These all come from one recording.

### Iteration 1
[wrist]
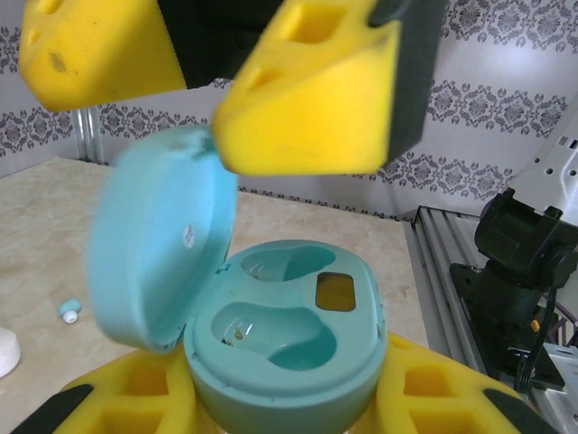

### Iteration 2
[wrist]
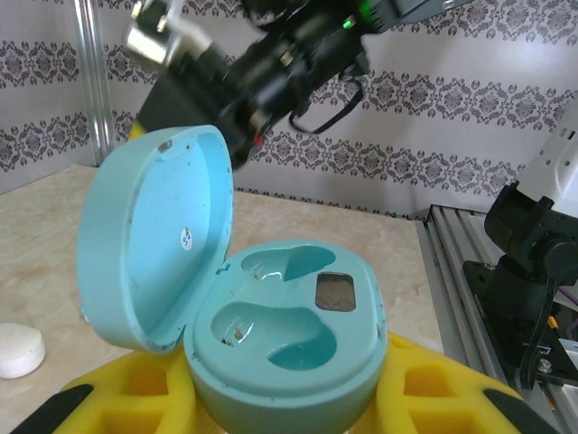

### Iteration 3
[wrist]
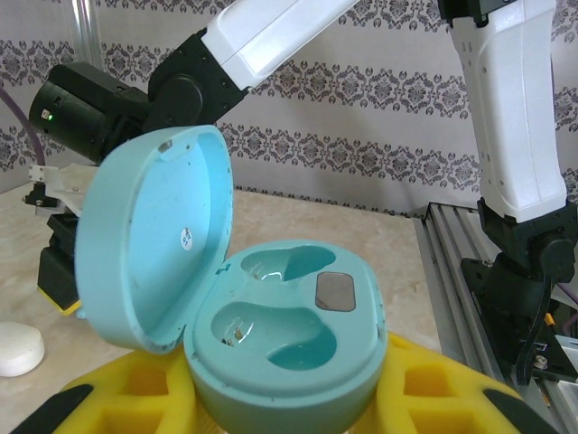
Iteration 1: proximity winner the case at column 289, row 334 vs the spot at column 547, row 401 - The case at column 289, row 334
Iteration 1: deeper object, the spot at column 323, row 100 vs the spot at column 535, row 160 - The spot at column 535, row 160
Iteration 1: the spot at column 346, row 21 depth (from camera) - 66 mm
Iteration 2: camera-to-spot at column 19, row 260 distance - 448 mm
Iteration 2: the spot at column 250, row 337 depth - 72 mm
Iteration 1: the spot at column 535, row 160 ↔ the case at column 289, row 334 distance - 385 mm
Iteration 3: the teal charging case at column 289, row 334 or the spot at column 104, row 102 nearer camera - The teal charging case at column 289, row 334
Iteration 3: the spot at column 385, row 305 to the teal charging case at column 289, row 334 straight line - 379 mm
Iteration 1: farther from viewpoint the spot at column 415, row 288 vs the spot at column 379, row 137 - The spot at column 415, row 288
